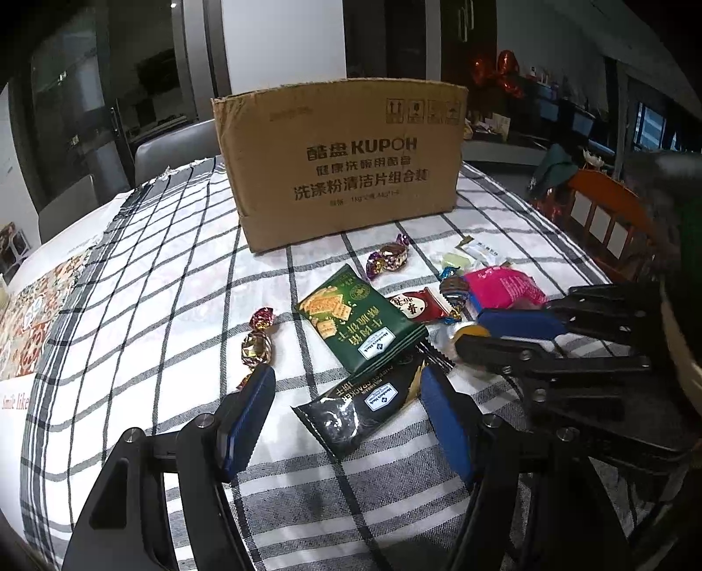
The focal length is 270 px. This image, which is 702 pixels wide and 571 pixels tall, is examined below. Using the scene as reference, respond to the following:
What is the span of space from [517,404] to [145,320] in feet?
1.03

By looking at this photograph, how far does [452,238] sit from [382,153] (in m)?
0.11

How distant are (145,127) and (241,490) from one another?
4047 millimetres

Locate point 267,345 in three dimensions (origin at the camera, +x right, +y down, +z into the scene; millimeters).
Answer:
(-54, 31, 173)

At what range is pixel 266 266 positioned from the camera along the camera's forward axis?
242 millimetres

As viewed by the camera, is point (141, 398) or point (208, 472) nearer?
point (208, 472)

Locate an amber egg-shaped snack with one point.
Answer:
[472, 331]

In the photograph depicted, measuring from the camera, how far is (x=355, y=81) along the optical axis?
0.16 m

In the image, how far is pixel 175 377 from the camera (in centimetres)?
16.5

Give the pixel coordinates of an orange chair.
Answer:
[605,211]

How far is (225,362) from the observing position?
0.17m

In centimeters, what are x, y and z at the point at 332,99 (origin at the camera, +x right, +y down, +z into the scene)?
(-1.2, -15.4, 16.7)

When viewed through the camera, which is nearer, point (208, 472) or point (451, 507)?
point (208, 472)

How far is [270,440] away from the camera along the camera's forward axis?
137mm

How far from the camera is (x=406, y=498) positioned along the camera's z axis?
0.11 meters

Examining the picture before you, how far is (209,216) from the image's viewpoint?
1.064 ft

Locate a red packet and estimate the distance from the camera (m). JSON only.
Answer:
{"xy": [417, 305], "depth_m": 0.176}

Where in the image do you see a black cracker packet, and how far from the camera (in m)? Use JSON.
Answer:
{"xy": [363, 403], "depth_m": 0.143}

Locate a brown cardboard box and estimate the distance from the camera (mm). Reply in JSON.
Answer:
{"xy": [342, 162], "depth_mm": 211}

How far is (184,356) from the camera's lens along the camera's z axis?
178 millimetres

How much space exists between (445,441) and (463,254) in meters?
0.20

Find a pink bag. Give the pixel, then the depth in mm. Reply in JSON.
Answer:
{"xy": [504, 288], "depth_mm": 174}
